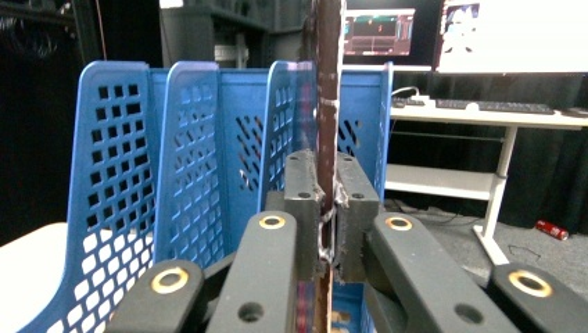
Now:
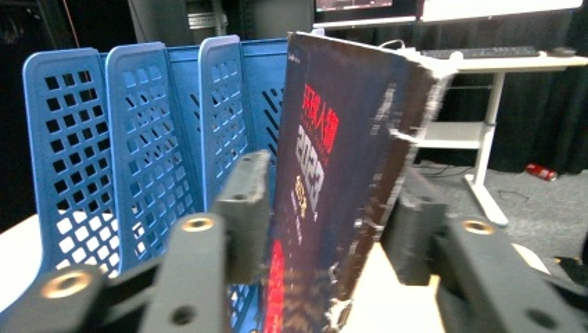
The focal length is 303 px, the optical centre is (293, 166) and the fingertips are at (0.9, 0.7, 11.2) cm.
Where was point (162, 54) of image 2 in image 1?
[216, 75]
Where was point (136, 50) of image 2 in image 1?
[194, 68]
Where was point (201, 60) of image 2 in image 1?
[271, 81]
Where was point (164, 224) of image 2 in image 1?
[194, 250]
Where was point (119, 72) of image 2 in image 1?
[178, 88]
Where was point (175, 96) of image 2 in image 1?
[221, 118]
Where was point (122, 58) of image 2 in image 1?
[182, 74]
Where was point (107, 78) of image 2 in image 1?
[167, 92]
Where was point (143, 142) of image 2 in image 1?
[187, 161]
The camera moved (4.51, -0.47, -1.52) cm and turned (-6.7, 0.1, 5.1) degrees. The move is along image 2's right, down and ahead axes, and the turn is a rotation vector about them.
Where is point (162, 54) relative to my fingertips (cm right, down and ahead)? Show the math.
Match in image 1: (216, 75)
Lens distortion: small
Corrected for the turn = (216, 75) rotated by (6.7, -0.1, -5.1) degrees = (202, 42)
Parallax in x = 202 − 162 = 40 px
Pixels from centre = 202 − 293 = -91 px
Depth = (focal length × move right − pixels from centre × move ahead) ÷ parallax = (303 × 4.51 − (-91) × (-1.52)) ÷ 40 = (1366.53 − 138.32) ÷ 40 = 1228.21 ÷ 40 = 30.7 cm
Right of the camera = (x − centre x) × depth ÷ focal length = (162 − 293) × 30.7 ÷ 303 = -13.3 cm
Down from the camera = (y − centre y) × depth ÷ focal length = (54 − 166) × 30.7 ÷ 303 = -11.3 cm
From the fingertips = (right, down, depth) − fingertips = (-13.3, -11.3, 30.7) − (0.9, 0.7, 11.2) = (-14.2, -12.0, 19.5) cm
Is that point where the fingertips would close? no
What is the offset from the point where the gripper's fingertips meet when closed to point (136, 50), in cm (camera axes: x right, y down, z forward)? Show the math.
Match in image 1: (194, 68)
Lens distortion: small
Corrected for the turn = (194, 68) rotated by (6.7, -0.1, -5.1) degrees = (179, 37)
Parallax in x = 179 − 136 = 43 px
Pixels from centre = 179 − 293 = -114 px
Depth = (focal length × move right − pixels from centre × move ahead) ÷ parallax = (303 × 4.51 − (-114) × (-1.52)) ÷ 43 = (1366.53 − 173.28) ÷ 43 = 1193.25 ÷ 43 = 27.8 cm
Right of the camera ≈ -14.5 cm
Down from the camera ≈ -10.8 cm
From the fingertips = (right, down, depth) − fingertips = (-14.5, -10.8, 27.8) − (0.9, 0.7, 11.2) = (-15.4, -11.5, 16.6) cm
Is that point where the fingertips would close? no
